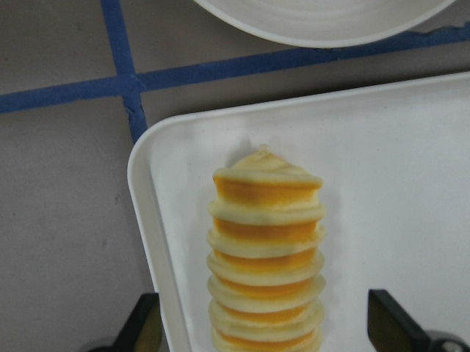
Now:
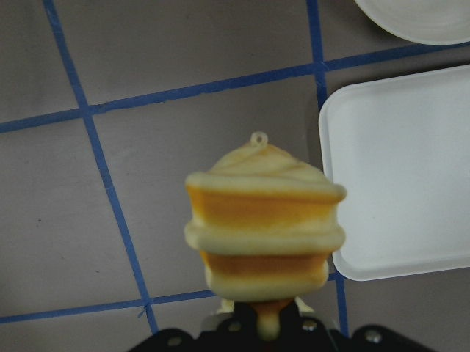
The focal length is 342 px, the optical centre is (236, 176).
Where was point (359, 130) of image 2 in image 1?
[209, 192]
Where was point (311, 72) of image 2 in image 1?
[115, 93]
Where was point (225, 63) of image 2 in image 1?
out of view
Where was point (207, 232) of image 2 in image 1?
moved
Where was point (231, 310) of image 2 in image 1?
on the gripper
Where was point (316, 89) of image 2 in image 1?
[127, 119]
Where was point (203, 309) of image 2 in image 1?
out of view
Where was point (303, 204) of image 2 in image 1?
moved
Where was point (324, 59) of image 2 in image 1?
[137, 70]
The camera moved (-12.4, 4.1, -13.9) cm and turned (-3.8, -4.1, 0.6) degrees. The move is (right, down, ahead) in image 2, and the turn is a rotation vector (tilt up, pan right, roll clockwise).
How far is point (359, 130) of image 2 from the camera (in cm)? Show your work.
Match in image 1: (209, 192)
Lens distortion: small
Corrected for the turn = (209, 192) rotated by (3.8, 4.1, -0.6) degrees = (234, 169)
Parallax in x = 234 − 359 = -125 px
Pixels from centre = 234 − 236 = -2 px
Depth = (focal length × move right − pixels from centre × move ahead) ÷ parallax = (342 × (-12.4) − (-2) × (-13.9)) ÷ (-125) = (-4240.8 − 27.8) ÷ (-125) = -4268.6 ÷ (-125) = 34.1 cm
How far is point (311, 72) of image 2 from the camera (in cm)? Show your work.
Match in image 1: (115, 93)
Lens distortion: small
Corrected for the turn = (115, 93) rotated by (3.8, 4.1, -0.6) degrees = (139, 72)
Parallax in x = 139 − 311 = -172 px
Pixels from centre = 139 − 236 = -97 px
Depth = (focal length × move right − pixels from centre × move ahead) ÷ parallax = (342 × (-12.4) − (-97) × (-13.9)) ÷ (-172) = (-4240.8 − 1348.3) ÷ (-172) = -5589.1 ÷ (-172) = 32.5 cm
